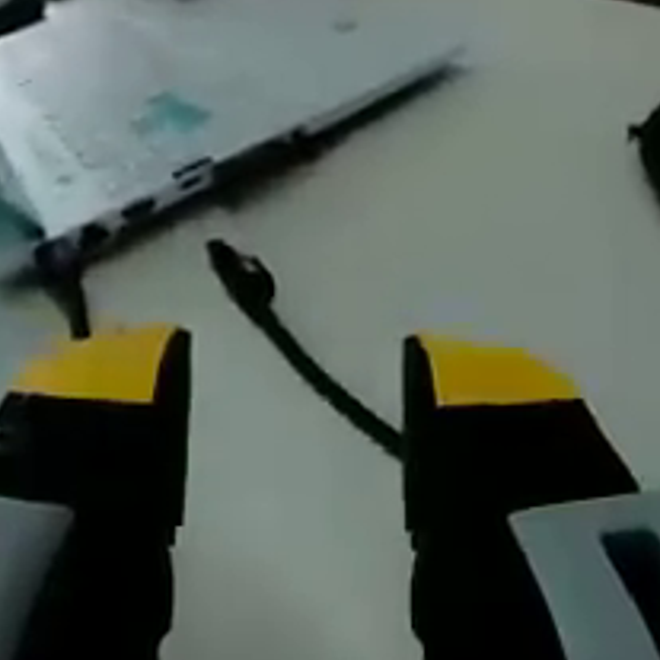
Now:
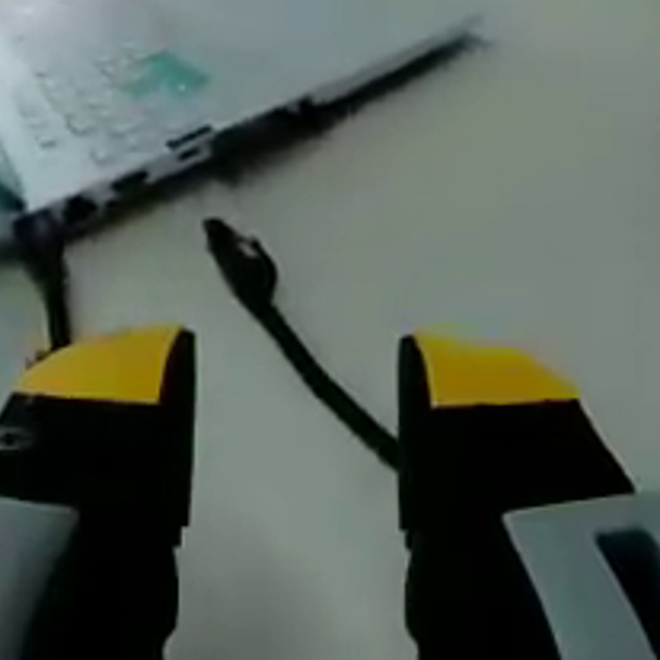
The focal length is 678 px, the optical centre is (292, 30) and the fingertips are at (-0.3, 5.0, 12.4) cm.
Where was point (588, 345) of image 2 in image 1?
[574, 341]
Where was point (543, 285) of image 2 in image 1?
[521, 287]
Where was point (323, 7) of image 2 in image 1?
[313, 43]
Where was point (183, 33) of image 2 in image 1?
[181, 72]
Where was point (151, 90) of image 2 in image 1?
[155, 128]
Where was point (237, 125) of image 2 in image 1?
[235, 155]
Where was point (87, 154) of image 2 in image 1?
[99, 187]
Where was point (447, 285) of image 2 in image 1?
[438, 292]
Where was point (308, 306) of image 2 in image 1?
[307, 316]
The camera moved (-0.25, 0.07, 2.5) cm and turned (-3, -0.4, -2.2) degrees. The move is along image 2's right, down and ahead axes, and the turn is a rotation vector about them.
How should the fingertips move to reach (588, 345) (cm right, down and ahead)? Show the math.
Match in image 1: (574, 341)
Lens distortion: too large to triangulate
Estimated depth ≈ 15.8 cm
Right of the camera ≈ 8.1 cm
Down from the camera ≈ 8.6 cm
From the fingertips = (right, down, depth) - fingertips = (8.1, 8.6, 15.8) - (-0.3, 5.0, 12.4) = (8.4, 3.6, 3.4) cm
Between the fingers? no
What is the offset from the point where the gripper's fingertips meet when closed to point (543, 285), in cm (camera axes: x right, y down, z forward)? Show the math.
Match in image 1: (521, 287)
Lens distortion: too large to triangulate
Estimated depth ≈ 18.4 cm
Right of the camera ≈ 7.6 cm
Down from the camera ≈ 7.7 cm
From the fingertips = (right, down, depth) - fingertips = (7.6, 7.7, 18.4) - (-0.3, 5.0, 12.4) = (7.9, 2.7, 6.0) cm
Between the fingers? no
